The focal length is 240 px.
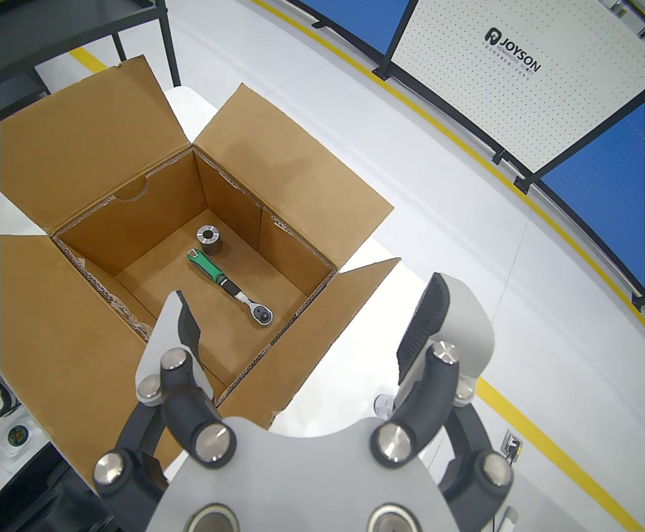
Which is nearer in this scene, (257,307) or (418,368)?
(418,368)

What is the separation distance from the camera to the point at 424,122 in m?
1.881

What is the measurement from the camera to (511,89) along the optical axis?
155.8 cm

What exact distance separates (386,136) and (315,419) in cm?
182.6

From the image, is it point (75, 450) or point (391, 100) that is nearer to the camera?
point (75, 450)

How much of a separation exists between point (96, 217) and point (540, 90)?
7.907 feet

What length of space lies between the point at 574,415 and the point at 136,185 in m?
2.112

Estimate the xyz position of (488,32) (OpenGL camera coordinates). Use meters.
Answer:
(1.135, 1.554, -1.423)

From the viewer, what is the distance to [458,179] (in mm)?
1719

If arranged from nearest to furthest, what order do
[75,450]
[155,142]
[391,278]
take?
[75,450], [155,142], [391,278]

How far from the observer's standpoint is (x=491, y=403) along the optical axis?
1.120 m

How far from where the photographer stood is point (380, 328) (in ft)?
1.659

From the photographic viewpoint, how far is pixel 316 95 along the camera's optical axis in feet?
5.543

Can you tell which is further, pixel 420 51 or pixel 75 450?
pixel 420 51

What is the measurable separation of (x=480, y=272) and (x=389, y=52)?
1.871 metres

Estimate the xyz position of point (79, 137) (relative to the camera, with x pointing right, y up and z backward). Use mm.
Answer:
(-289, 158, -272)

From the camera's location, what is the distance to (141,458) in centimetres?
6.8

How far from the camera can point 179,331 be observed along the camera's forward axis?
3.87 inches

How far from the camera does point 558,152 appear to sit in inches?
63.75

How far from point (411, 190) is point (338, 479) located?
1706 millimetres

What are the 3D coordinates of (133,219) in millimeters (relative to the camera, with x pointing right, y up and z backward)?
(-297, 76, -383)

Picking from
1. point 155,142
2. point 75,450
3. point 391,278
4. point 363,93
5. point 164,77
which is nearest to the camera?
point 75,450

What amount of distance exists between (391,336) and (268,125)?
45.2 centimetres
